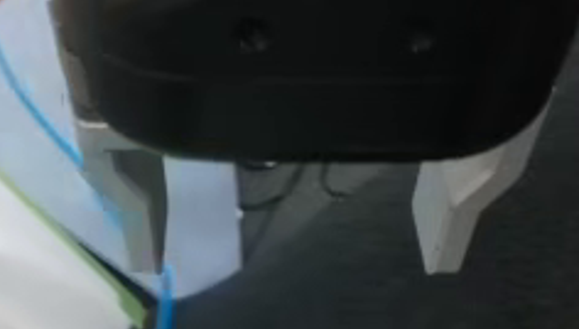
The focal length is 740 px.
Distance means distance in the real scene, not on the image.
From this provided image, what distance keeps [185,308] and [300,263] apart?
0.160m

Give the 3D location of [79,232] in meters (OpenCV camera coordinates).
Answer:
(-0.243, 0.078, 0.848)

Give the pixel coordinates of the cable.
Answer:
(158,327)

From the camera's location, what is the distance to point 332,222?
868 mm

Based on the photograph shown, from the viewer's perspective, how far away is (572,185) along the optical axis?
0.740 m

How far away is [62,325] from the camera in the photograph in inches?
27.30

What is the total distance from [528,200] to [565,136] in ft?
0.250

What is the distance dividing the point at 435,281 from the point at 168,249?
393mm

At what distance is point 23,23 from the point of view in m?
0.963

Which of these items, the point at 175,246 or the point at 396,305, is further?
the point at 175,246

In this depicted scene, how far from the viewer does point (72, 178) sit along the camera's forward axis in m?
0.881

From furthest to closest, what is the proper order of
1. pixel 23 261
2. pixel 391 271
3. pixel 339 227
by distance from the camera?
pixel 339 227 → pixel 391 271 → pixel 23 261

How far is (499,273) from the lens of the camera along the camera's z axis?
73.1 cm

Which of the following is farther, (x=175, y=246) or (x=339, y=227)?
(x=175, y=246)

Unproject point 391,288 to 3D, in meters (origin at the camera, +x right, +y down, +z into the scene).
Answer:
(0.104, 0.126, 0.761)

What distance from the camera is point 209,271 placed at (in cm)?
105.4

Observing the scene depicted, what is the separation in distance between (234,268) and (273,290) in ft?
1.001

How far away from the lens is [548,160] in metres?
0.762
